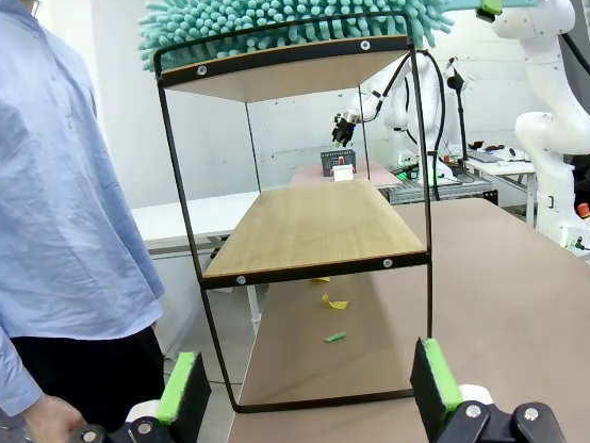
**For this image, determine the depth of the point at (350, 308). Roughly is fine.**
That's 0.57 meters.

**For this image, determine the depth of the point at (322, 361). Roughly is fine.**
That's 0.45 meters.

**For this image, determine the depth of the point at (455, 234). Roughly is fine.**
That's 0.80 meters.

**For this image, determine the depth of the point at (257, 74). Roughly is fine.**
That's 0.31 meters.

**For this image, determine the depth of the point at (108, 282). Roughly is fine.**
That's 0.52 meters.

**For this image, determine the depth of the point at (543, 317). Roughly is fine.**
That's 0.45 meters.

